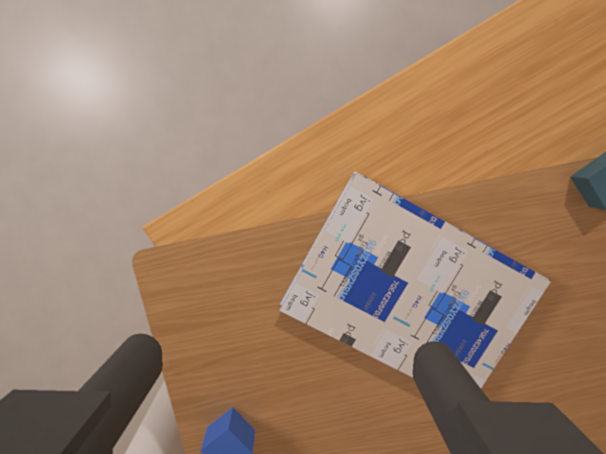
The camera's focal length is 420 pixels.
Measure the gap from the fingertips to the book. [cm]
About 28.2 cm straight-line.
What's the approach-axis offset to the surface at (542, 316) from the fingertips (cm)?
Around 27.7 cm to go.
Left or right: where is the cube at pixel (229, 435) relative to the jaws?
I'm going with left.
